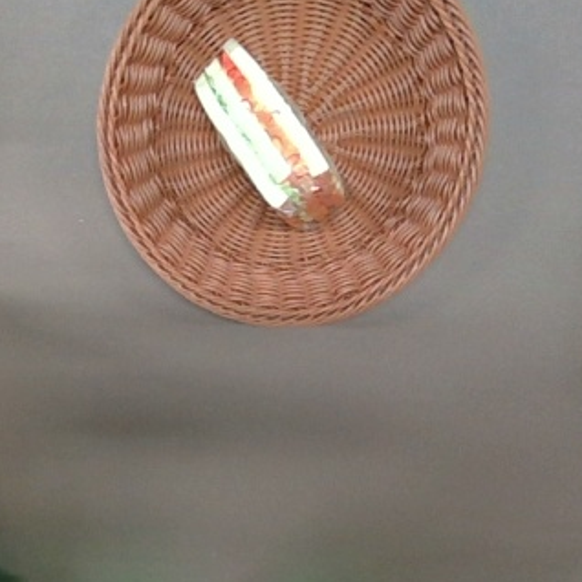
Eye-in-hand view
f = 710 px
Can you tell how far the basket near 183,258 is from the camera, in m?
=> Estimated at 0.590 m.
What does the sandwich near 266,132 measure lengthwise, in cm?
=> around 14.1 cm
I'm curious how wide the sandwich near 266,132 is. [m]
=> Around 0.051 m, I'd say.
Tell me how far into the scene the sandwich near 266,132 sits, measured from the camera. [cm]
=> I'd say 49.5 cm.
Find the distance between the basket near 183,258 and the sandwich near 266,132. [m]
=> They're about 0.134 m apart.
